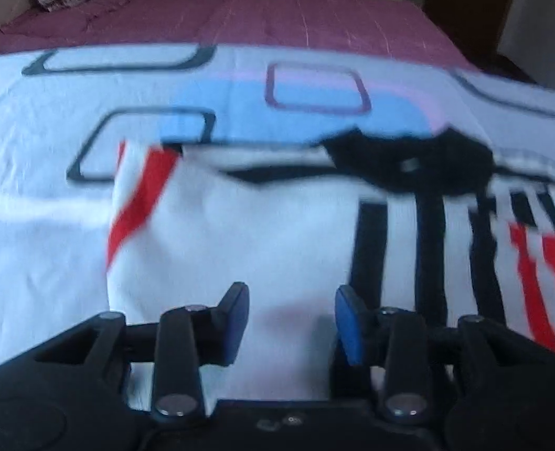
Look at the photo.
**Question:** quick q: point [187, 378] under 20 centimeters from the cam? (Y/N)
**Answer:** Y

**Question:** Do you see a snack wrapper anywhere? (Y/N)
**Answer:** N

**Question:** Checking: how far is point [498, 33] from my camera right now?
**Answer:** 276 centimeters

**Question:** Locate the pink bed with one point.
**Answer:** [251, 18]

